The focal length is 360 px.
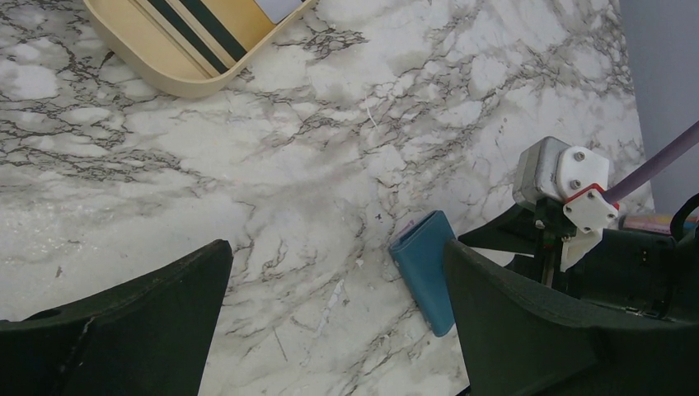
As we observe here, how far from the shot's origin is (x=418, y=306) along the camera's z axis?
35.9 cm

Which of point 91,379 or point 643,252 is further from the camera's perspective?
point 643,252

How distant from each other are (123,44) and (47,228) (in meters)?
0.122

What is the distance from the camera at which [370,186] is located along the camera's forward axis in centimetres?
33.7

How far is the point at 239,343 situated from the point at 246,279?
49 millimetres

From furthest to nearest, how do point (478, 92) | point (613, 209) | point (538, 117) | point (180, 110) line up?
point (538, 117) → point (478, 92) → point (180, 110) → point (613, 209)

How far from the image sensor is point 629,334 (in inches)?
1.97

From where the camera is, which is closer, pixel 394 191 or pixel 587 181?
pixel 587 181

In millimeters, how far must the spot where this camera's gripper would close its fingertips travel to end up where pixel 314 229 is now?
159

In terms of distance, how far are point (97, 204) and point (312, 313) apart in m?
0.177

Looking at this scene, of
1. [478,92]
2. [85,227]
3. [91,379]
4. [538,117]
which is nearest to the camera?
[91,379]

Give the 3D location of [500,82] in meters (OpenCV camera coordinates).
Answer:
(0.184, -0.148, 0.441)

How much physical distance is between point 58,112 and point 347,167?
0.209 metres

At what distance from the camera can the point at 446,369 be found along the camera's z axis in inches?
14.77

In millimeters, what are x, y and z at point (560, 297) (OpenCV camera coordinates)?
(50, 23, 86)

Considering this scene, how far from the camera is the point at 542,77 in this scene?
0.488 m

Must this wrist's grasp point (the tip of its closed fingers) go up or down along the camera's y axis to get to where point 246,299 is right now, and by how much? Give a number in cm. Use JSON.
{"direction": "down", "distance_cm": 5.6}

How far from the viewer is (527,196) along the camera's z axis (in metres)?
0.216

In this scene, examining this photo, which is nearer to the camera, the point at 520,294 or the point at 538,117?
the point at 520,294

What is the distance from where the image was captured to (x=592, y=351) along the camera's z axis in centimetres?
5.8

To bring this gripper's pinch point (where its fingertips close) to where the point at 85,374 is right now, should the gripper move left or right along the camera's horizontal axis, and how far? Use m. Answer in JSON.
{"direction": "left", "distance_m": 0.043}

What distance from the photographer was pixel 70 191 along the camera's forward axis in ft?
0.731

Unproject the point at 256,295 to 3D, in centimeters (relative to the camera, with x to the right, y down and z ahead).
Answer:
(-7.5, 7.3, 27.9)

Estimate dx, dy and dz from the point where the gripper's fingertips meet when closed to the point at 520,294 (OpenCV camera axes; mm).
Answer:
(49, 4, -62)

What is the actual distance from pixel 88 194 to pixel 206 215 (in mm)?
73

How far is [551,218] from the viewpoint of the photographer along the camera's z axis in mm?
212

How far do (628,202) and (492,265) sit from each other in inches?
25.25
